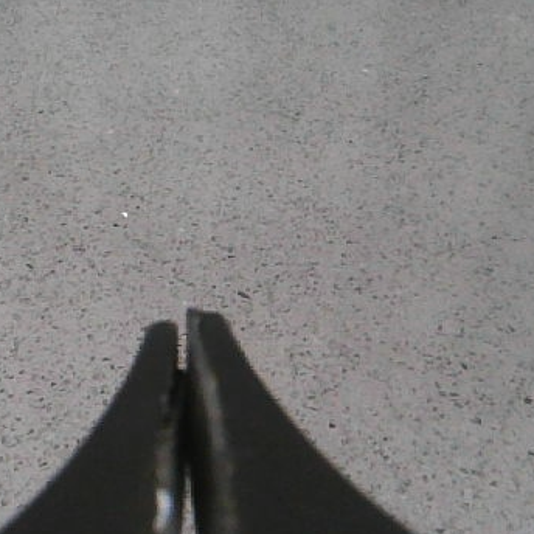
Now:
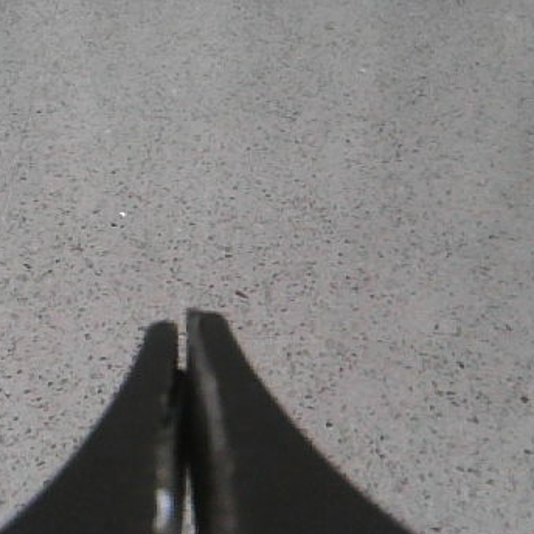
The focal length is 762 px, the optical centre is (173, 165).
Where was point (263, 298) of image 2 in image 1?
[265, 299]
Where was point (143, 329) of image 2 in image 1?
[145, 330]
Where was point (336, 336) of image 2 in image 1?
[338, 336]
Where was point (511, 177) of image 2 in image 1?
[514, 178]
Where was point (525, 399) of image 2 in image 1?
[528, 400]
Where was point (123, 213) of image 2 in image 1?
[125, 213]
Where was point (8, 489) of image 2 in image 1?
[11, 490]
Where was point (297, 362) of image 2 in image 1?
[299, 363]
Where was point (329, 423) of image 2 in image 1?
[332, 423]
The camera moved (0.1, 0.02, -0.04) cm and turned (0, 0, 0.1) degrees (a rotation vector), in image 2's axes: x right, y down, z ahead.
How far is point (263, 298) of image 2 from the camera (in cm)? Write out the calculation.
Match in image 1: (265, 299)
Lens distortion: small
Without the rotation = (265, 299) rotated by (0, 0, -0.1) degrees = (265, 299)
Shift in x = 265 - 263 = 2 px, too small to triangulate
Estimated depth ≈ 35.9 cm
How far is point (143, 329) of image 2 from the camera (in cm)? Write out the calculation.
Match in image 1: (145, 330)
Lens distortion: small
Without the rotation = (145, 330) rotated by (0, 0, -0.1) degrees = (145, 330)
Shift in x = 145 - 143 = 2 px, too small to triangulate
Estimated depth ≈ 34.6 cm
